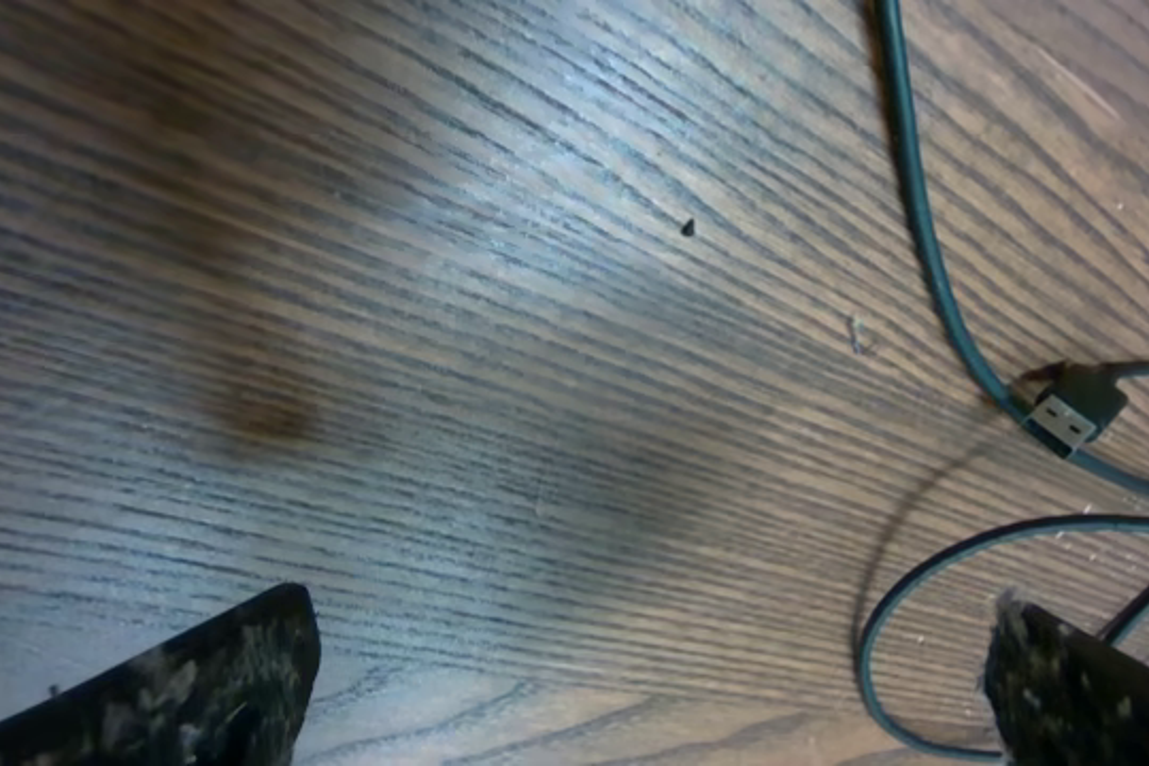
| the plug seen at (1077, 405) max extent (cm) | 2.3 |
